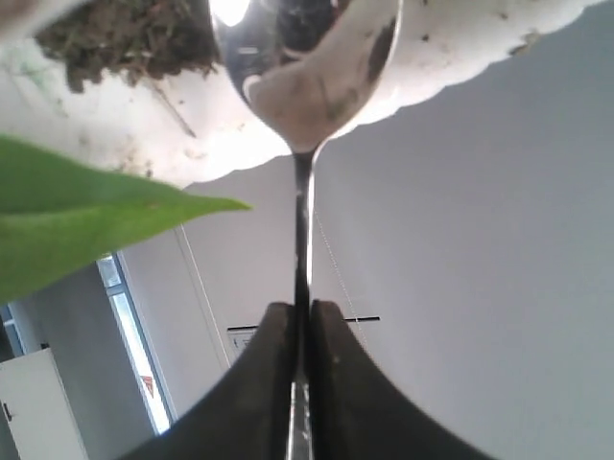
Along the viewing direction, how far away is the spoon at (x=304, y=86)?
The spoon at (x=304, y=86) sits about 4.1 inches away.
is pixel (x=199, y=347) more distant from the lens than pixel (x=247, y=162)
Yes
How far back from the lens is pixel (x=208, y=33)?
It's roughly 4.7 inches from the lens.
